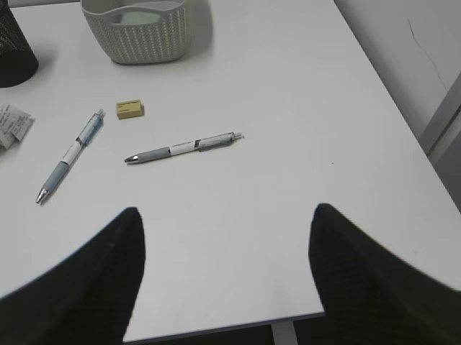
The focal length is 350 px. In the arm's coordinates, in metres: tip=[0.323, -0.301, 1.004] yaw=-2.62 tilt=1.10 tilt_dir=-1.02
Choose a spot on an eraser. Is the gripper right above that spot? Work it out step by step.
Eraser: at (128, 109)
Going straight down, the gripper lands: below the picture
Offset right in the picture ≈ -0.135 m
Offset up in the picture ≈ 0.285 m
Picture right, in the arm's axes = (cos(yaw), sin(yaw)) = (cos(-2.62), sin(-2.62)) = (-0.867, -0.498)
Picture up, in the arm's axes = (-sin(yaw), cos(yaw)) = (0.498, -0.867)
Move = offset right × picture right + offset up × picture up = -0.135 × (-0.867, -0.498) + 0.285 × (0.498, -0.867) = (0.259, -0.180) m
Target = tip + move = (0.323, -0.301) + (0.259, -0.180) = (0.582, -0.481) m
Length of the move = √(0.259² + (-0.180)²) = 0.315 m
Lined up (within 0.02 m)? 0.315 ≥ 0.02, so no
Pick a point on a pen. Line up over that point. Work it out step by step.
Pen: at (95, 122)
Going straight down, the gripper lands: below the picture
Offset right in the picture ≈ -0.175 m
Offset up in the picture ≈ 0.267 m
Picture right, in the arm's axes = (cos(yaw), sin(yaw)) = (cos(-2.62), sin(-2.62)) = (-0.867, -0.498)
Picture up, in the arm's axes = (-sin(yaw), cos(yaw)) = (0.498, -0.867)
Move = offset right × picture right + offset up × picture up = -0.175 × (-0.867, -0.498) + 0.267 × (0.498, -0.867) = (0.285, -0.144) m
Target = tip + move = (0.323, -0.301) + (0.285, -0.144) = (0.608, -0.445) m
Length of the move = √(0.285² + (-0.144)²) = 0.319 m
Lined up to begin with (within 0.02 m)? 0.319 ≥ 0.02, so no
